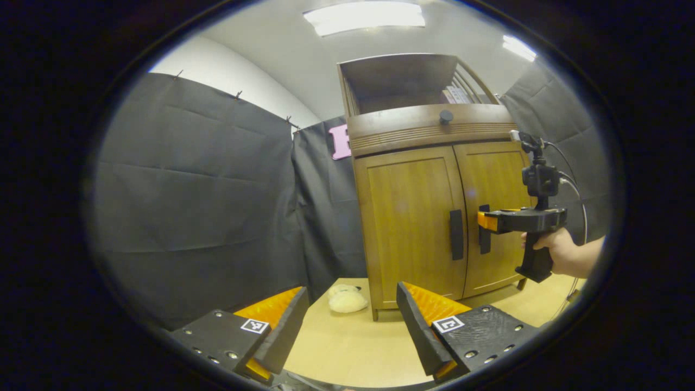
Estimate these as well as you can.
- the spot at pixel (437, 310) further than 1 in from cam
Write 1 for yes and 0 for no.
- 1
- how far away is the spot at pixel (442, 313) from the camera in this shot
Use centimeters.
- Roughly 6.8 cm
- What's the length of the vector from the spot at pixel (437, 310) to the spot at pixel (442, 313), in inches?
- Roughly 0.2 in
